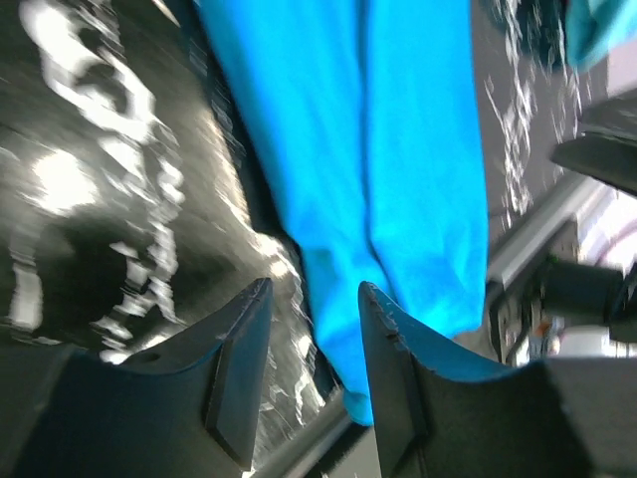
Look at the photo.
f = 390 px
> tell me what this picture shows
it shows a black gripper over a piece of blue fabric at the edge of a dark, glossy table.
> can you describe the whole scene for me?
a piece of bright blue fabric lies along the edge of a dark, shiny table with pale marble-like streaks. two black gripper fingers reach in from the bottom, and there's a bit of teal fabric in the top right corner. some blurry dark objects are off to the right.
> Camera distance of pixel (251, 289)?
about 13.2 cm
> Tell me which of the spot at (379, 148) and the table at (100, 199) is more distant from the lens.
the spot at (379, 148)
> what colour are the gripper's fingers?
the gripper's fingers are black.
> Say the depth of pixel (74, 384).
about 3.9 cm
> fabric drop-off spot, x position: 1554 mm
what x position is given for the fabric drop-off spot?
the x position given is 1554 mm.
